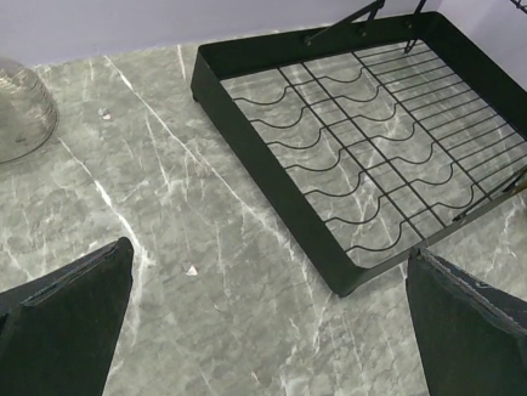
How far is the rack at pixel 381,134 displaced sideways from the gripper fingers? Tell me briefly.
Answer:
Should be 11.5 cm right.
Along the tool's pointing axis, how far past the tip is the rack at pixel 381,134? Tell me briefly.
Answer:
34.4 cm more.
